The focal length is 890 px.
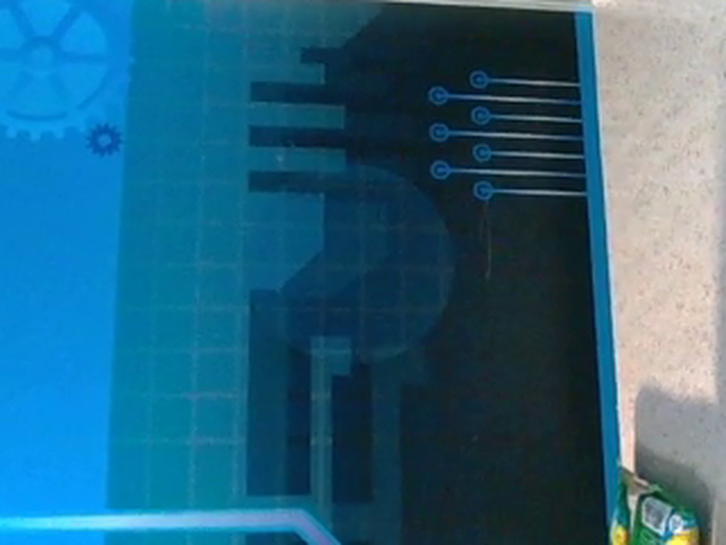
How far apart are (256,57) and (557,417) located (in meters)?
0.422

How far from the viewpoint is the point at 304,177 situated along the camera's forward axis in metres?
0.802

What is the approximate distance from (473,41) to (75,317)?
439 millimetres

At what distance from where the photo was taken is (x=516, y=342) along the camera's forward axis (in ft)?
2.530

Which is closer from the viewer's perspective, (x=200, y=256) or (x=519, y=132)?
(x=200, y=256)

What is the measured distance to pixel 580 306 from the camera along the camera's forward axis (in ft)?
2.575

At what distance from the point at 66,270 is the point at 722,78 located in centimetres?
53.5

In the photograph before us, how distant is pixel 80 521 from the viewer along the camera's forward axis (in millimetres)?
706

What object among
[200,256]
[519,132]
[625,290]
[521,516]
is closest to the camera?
[625,290]

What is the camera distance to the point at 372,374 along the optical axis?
0.754 meters

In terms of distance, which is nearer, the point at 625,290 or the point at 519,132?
the point at 625,290

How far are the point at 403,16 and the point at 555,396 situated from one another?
0.382m

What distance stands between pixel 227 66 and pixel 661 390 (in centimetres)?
48.1

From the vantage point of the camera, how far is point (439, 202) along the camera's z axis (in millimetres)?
803

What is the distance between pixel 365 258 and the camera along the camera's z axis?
783 millimetres

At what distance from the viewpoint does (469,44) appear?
85.0cm

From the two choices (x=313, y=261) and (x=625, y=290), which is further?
(x=313, y=261)

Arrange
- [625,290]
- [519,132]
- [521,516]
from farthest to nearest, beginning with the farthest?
1. [519,132]
2. [521,516]
3. [625,290]

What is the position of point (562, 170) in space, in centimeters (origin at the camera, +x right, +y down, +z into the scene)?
(18.5, -9.3, 82.1)

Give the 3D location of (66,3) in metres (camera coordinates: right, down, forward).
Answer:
(-0.265, -0.241, 0.839)

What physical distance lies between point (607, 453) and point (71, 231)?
0.496 m

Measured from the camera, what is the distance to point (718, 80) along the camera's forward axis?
53.5 cm

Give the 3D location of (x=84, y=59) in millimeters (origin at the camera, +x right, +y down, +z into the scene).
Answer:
(-246, -187, 824)
